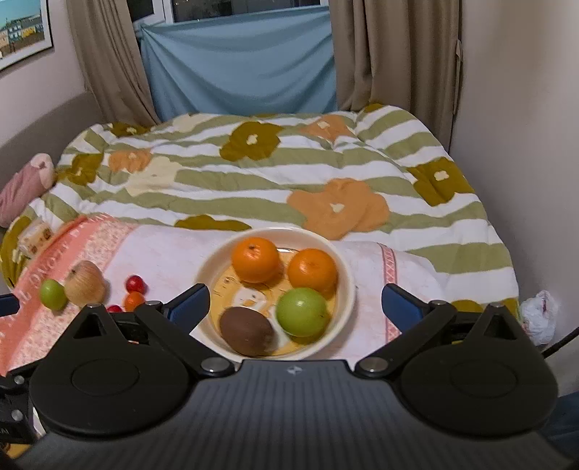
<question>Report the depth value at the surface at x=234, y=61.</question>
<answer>Roughly 129.5 cm from the viewpoint.</answer>
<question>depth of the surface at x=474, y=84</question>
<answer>It's 87.3 cm away.</answer>
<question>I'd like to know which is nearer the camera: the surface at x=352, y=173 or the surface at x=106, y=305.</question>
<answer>Looks like the surface at x=106, y=305.</answer>
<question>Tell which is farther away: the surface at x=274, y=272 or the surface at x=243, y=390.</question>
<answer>Probably the surface at x=274, y=272.</answer>
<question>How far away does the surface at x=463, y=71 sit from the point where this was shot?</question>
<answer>Depth: 94.4 cm.</answer>
